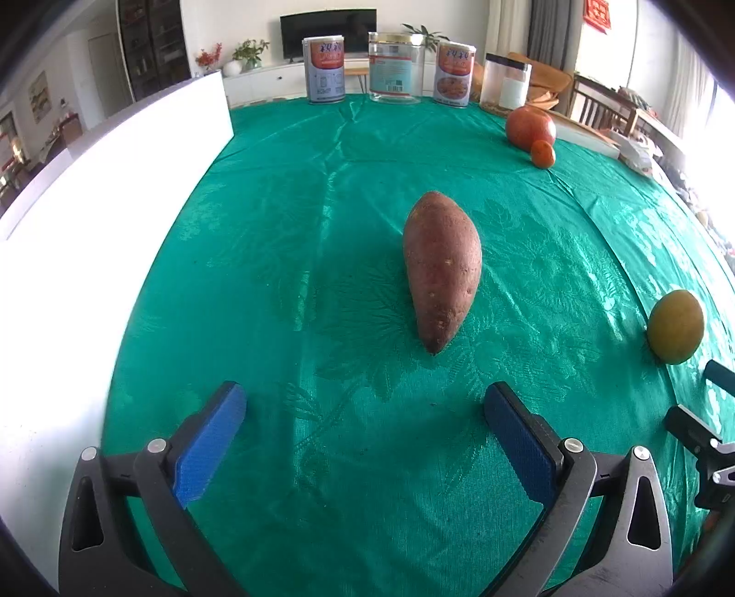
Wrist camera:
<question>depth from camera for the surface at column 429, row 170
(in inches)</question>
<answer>The camera is 8.8 in from the surface at column 429, row 170.</answer>
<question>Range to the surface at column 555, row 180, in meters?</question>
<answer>Roughly 0.236 m.</answer>
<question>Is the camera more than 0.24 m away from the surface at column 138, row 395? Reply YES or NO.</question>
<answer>NO</answer>
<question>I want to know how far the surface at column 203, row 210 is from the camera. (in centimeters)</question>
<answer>Somewhere near 19.6 cm.</answer>
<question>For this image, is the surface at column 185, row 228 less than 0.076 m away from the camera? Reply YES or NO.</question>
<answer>NO</answer>
